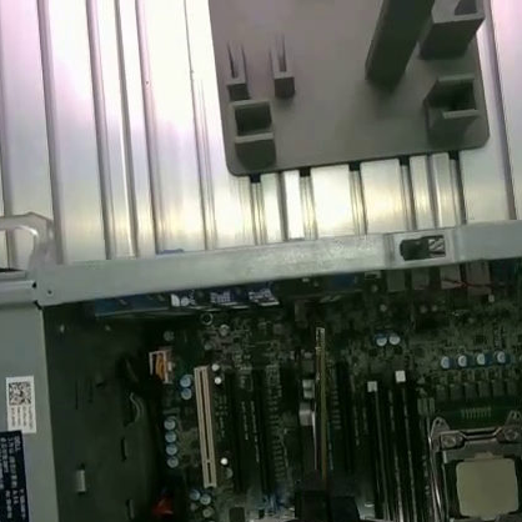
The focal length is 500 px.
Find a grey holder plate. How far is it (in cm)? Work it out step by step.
Pixel: (296, 49)
Edges: (218, 87), (479, 76)
Span in pixels = √((479 - 218)² + (87 - 76)²) = 261 px
Real span ≈ 19.2 cm
Distance from the camera = focal length · real span / span in pixels = 500 · 19.2 / 261 = 36.8 cm
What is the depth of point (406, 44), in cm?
34.0
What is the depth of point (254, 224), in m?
0.391
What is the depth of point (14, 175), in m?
0.395
